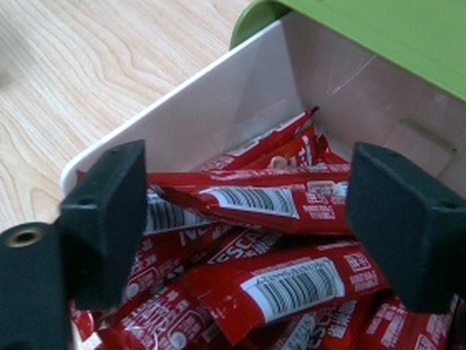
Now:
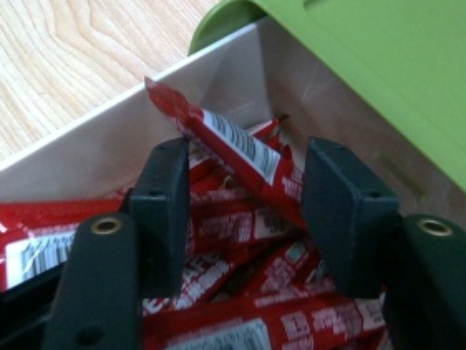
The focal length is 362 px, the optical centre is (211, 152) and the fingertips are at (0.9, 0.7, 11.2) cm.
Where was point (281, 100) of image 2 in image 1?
[310, 94]
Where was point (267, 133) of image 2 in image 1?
[302, 124]
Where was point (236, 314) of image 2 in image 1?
[303, 255]
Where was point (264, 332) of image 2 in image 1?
[332, 266]
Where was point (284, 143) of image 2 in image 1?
[319, 134]
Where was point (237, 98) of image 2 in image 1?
[269, 98]
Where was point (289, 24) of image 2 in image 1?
[310, 12]
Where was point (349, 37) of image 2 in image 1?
[360, 16]
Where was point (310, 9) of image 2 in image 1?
[323, 0]
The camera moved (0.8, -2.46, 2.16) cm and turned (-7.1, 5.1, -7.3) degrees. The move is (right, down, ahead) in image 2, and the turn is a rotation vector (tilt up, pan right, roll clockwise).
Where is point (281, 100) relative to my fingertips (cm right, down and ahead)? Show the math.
Same point in image 1: (310, 94)
Lens distortion: small
Corrected for the turn = (310, 94) rotated by (7.1, -5.1, 7.3) degrees = (288, 60)
Disparity in y = 60 − 100 = -40 px
Pixels from centre = 60 − 152 = -92 px
Depth = (focal length × move down − pixels from centre × move ahead) ÷ disparity = (362 × (-2.46) − (-92) × 2.16) ÷ (-40) = (-890.52 − (-198.72)) ÷ (-40) = -691.8 ÷ (-40) = 17.3 cm
Right of the camera = (x − centre x) × depth ÷ focal length = (281 − 211) × 17.3 ÷ 362 = 3.3 cm
Down from the camera = (y − centre y) × depth ÷ focal length = (100 − 152) × 17.3 ÷ 362 = -2.5 cm
Offset = (right, down, depth) − fingertips = (3.3, -2.5, 17.3) − (0.9, 0.7, 11.2) = (2.4, -3.2, 6.1) cm
Is that point where the fingertips would close? no
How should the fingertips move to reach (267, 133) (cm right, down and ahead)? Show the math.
Same point in image 1: (302, 124)
Lens distortion: small
Corrected for the turn = (302, 124) rotated by (7.1, -5.1, 7.3) degrees = (275, 89)
Disparity in y = 89 − 133 = -44 px
Pixels from centre = 89 − 152 = -63 px
Depth = (focal length × move down − pixels from centre × move ahead) ÷ disparity = (362 × (-2.46) − (-63) × 2.16) ÷ (-44) = (-890.52 − (-136.08)) ÷ (-44) = -754.44 ÷ (-44) = 17.1 cm
Right of the camera = (x − centre x) × depth ÷ focal length = (267 − 211) × 17.1 ÷ 362 = 2.6 cm
Down from the camera = (y − centre y) × depth ÷ focal length = (133 − 152) × 17.1 ÷ 362 = -0.9 cm
Offset = (right, down, depth) − fingertips = (2.6, -0.9, 17.1) − (0.9, 0.7, 11.2) = (1.7, -1.6, 5.9) cm
Is that point where the fingertips would close? no
